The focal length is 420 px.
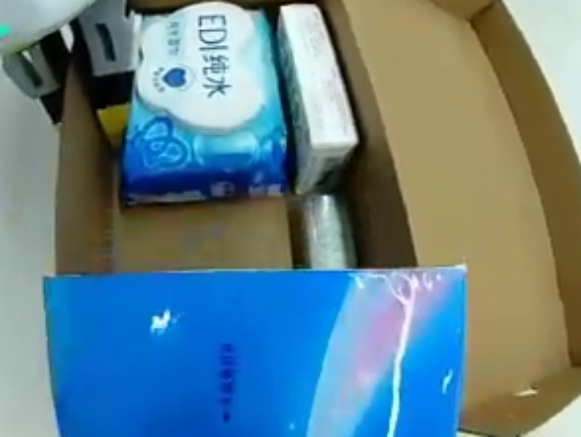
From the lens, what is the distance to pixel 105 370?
67 millimetres

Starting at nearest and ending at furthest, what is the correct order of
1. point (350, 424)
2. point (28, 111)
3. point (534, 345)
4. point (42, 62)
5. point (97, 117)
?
1. point (350, 424)
2. point (42, 62)
3. point (534, 345)
4. point (97, 117)
5. point (28, 111)

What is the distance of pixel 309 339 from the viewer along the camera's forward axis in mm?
69

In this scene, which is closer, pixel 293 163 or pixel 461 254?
pixel 461 254

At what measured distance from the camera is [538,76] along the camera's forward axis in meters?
0.267

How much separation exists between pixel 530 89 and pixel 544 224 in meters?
0.104

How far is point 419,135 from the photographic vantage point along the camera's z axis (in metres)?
0.215

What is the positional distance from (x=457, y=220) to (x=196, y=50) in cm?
17.9

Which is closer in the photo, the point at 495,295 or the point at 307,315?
the point at 307,315

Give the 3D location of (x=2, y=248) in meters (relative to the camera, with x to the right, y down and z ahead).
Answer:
(-0.192, 0.013, 0.232)

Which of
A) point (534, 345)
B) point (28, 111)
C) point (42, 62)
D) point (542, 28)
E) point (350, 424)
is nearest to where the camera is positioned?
point (350, 424)

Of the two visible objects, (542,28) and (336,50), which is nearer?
(336,50)

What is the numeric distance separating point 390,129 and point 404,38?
0.295 ft

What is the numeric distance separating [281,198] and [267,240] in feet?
0.100

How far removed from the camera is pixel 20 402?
0.199 meters

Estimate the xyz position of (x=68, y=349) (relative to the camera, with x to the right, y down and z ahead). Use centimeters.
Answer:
(-4.2, 2.4, 6.8)

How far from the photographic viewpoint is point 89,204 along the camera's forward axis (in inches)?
8.17

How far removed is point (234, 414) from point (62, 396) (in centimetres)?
3.5

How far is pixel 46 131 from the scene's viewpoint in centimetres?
26.9

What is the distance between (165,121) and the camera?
227 mm

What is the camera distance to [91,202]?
8.30 inches

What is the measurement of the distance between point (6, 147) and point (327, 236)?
0.792ft

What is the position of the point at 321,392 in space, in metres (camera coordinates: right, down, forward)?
(0.006, 0.029, 0.066)
